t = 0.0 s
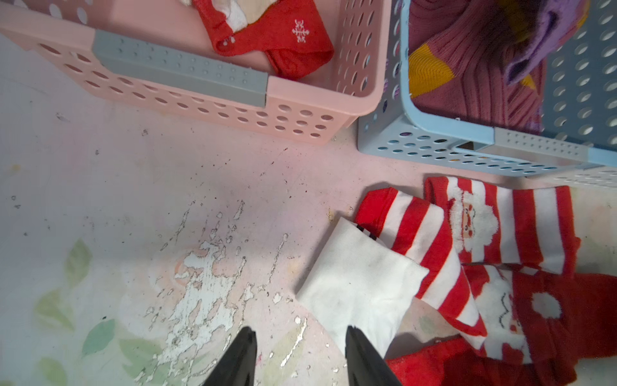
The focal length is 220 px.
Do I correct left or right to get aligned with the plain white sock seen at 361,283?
Confirmed: right.
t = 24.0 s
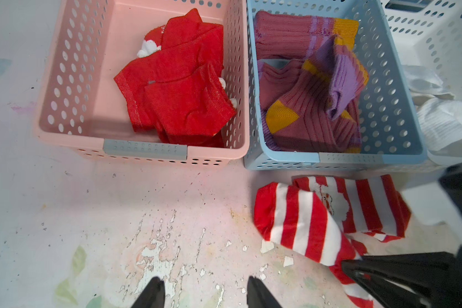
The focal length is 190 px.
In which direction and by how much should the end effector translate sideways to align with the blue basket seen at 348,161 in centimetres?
It's 15.7cm right.
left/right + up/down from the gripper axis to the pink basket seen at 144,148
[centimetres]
6.0cm left and 2.6cm up to line up with the pink basket seen at 144,148.
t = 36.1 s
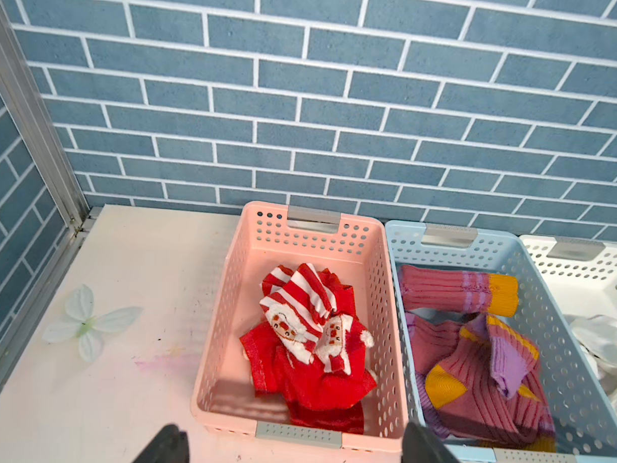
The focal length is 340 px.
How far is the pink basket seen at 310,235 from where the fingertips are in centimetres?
My estimate: 44.1cm.
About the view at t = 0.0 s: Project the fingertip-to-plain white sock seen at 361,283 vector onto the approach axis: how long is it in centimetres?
The plain white sock seen at 361,283: 6.7cm.
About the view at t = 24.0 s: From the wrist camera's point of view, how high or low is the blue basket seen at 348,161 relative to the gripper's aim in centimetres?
Nudge it 0.6cm up.
